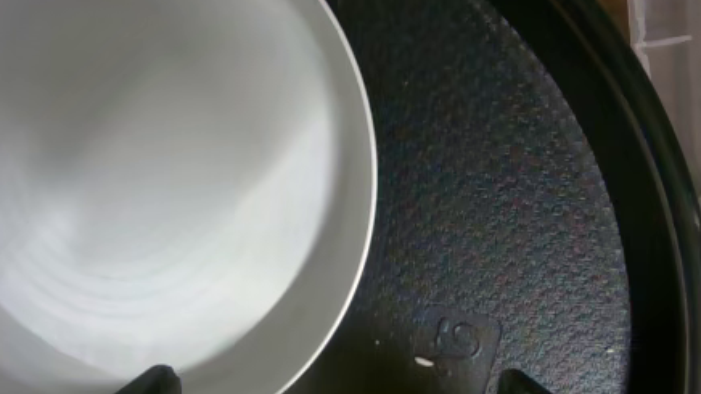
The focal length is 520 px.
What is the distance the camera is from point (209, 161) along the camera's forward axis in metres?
0.179

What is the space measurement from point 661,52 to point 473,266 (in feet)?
0.292

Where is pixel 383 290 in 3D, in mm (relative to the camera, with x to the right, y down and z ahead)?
(11, 32, 180)

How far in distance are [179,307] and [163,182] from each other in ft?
0.149

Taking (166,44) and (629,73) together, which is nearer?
(629,73)

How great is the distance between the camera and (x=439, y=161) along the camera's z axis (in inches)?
6.87

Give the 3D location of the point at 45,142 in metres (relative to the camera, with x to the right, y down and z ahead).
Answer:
(-0.109, -0.020, 0.183)

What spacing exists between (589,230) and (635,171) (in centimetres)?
2.5

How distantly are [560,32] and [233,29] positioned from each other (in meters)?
0.102

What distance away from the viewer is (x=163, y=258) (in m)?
0.184

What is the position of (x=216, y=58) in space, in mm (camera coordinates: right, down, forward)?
(-45, -47, 175)

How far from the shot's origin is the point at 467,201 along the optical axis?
0.575ft

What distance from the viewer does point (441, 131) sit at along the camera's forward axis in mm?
173

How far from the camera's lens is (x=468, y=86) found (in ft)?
0.562

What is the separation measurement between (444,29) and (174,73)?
0.092m

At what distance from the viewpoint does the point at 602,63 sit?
6.03 inches

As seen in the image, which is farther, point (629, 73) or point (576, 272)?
point (576, 272)

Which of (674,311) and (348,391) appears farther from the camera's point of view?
(348,391)

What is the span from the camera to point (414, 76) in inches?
6.78

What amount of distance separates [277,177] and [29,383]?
11.9cm

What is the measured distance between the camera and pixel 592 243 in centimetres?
17.4
